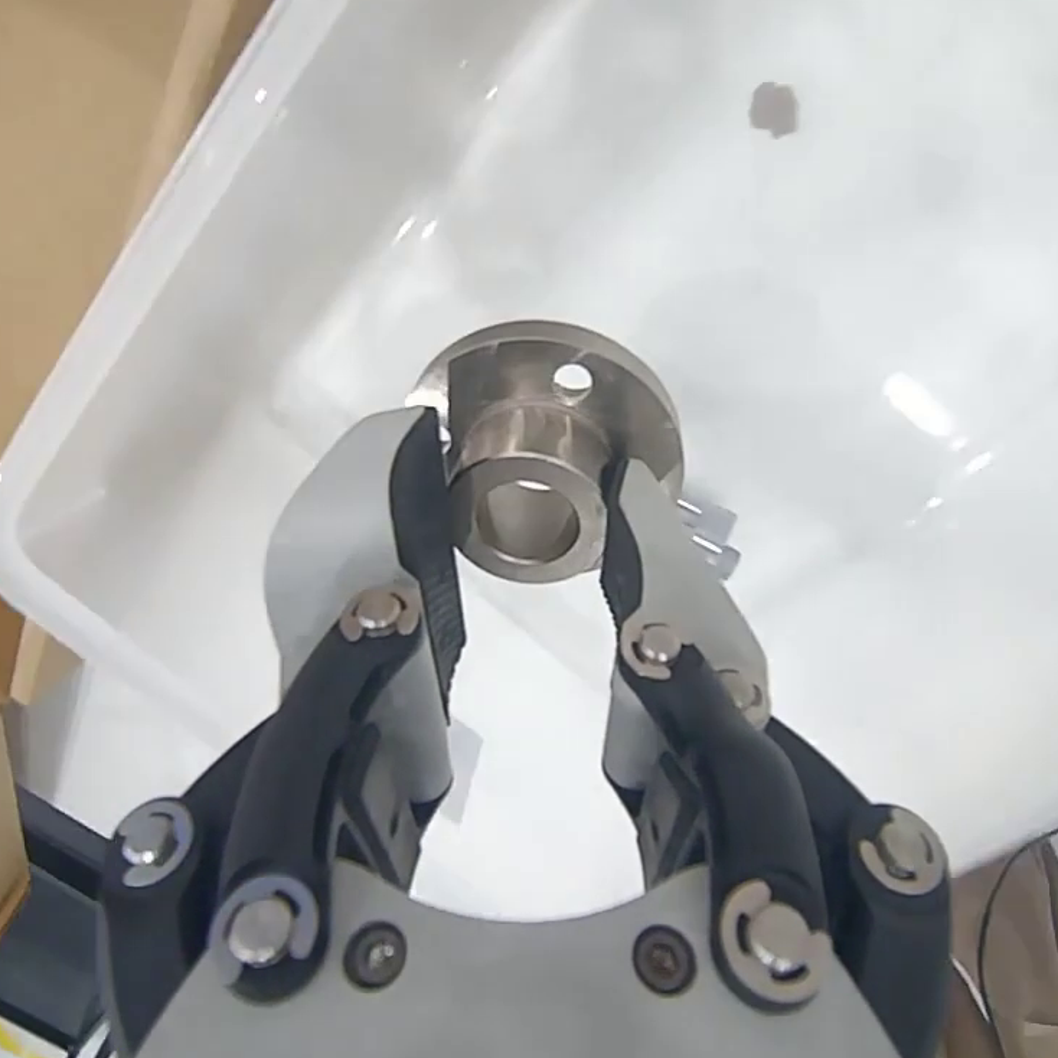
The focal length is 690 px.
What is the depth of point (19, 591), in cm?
14.3
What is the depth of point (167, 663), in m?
0.153
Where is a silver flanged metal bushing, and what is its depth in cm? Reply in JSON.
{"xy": [538, 402], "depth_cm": 13.4}
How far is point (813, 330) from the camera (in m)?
0.189
